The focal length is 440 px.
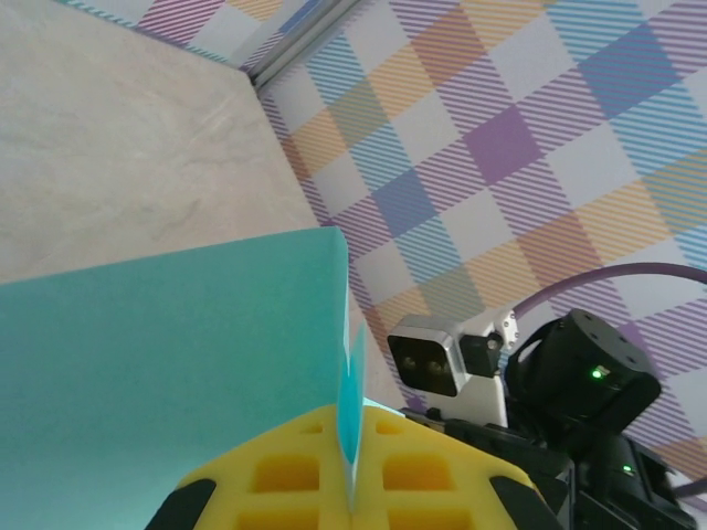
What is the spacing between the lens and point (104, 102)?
457 mm

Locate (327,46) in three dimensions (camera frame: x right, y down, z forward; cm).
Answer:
(-3.4, -38.3, 75.2)

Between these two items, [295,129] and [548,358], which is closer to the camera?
[548,358]

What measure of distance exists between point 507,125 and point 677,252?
287 millimetres

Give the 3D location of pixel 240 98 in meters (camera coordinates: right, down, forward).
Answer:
(-0.170, -0.267, 0.687)

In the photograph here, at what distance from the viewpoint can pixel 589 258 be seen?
24.37 inches

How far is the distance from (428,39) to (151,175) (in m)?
0.475

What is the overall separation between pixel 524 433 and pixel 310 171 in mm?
620

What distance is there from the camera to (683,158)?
1.822 feet

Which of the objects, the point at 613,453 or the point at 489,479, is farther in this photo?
the point at 613,453

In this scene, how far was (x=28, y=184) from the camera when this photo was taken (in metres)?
0.352

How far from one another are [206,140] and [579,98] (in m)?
0.514

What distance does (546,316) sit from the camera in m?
0.649

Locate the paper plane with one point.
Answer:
[166, 364]

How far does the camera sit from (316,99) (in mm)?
776

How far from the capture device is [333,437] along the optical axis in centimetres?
7.5

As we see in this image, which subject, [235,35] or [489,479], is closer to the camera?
[489,479]

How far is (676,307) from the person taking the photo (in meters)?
0.572
